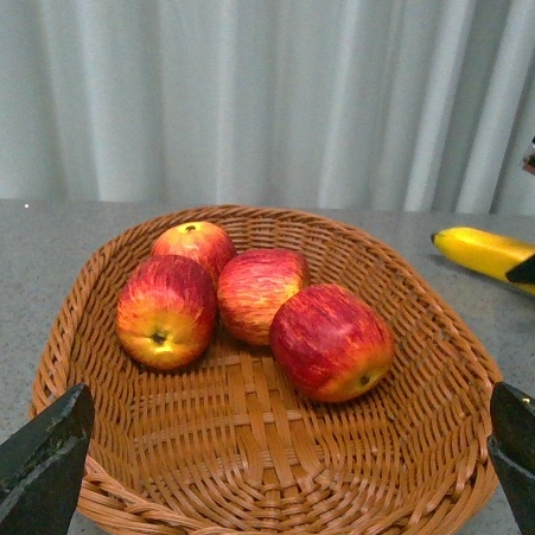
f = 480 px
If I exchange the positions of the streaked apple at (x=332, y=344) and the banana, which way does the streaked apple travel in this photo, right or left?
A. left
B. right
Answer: B
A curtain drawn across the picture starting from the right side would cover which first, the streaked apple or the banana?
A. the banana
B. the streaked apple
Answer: A
